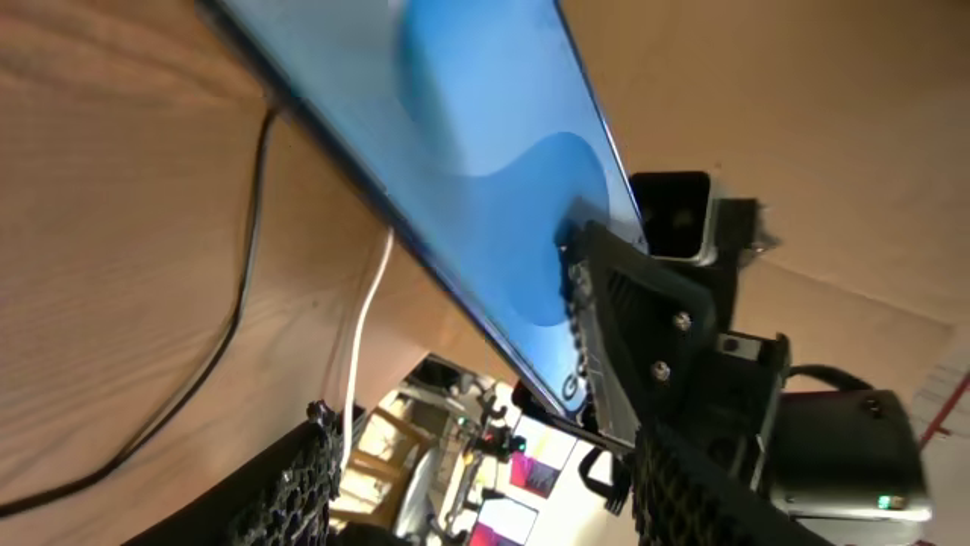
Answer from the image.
(1) How far to the left or right of where the gripper is pointing is the phone near (432, 85)?
Solution: 1.0 cm to the left.
(2) What's the approach distance from the fingertips to the phone near (432, 85)?
1: 3.2 cm
2: 1.7 cm
3: 0.9 cm
Solution: 1
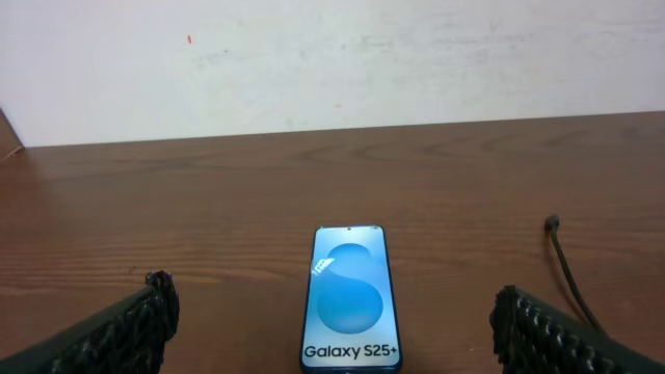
(3) How far to the left or right of where the gripper is pointing is the phone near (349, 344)?
Solution: 1.1 cm to the right.
(4) What's the approach distance from the fingertips to the phone?
1: 17.5 cm
2: 6.0 cm
3: 10.3 cm
4: 3.5 cm
Solution: 3
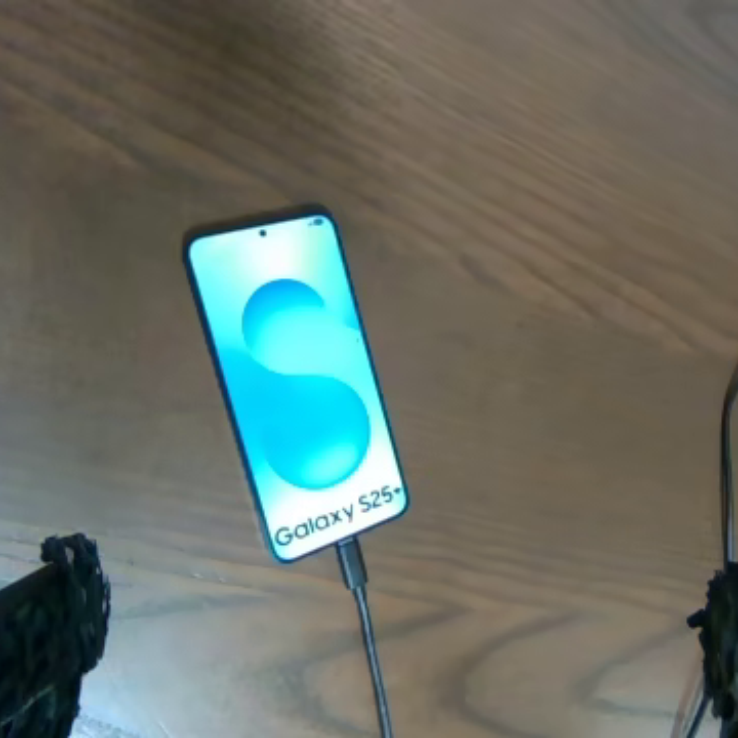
(5) How far to the left or right of where the gripper is pointing is the phone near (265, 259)?
1: 6.4 cm to the left
2: 6.4 cm to the right
Solution: 1
(6) What's the approach distance from the fingertips to the phone?
1: 10.6 cm
2: 22.8 cm
Solution: 2
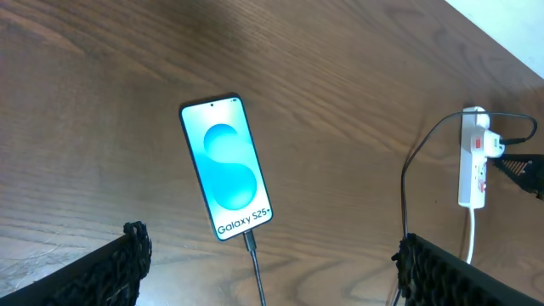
(7) How far to the left or right of where the gripper is pointing is the phone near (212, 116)?
1: 6.9 cm to the right
2: 6.9 cm to the left
Solution: 2
(8) What's the approach distance from the fingertips to the phone?
1: 10.6 cm
2: 22.7 cm
3: 2.3 cm
4: 5.0 cm
Solution: 2
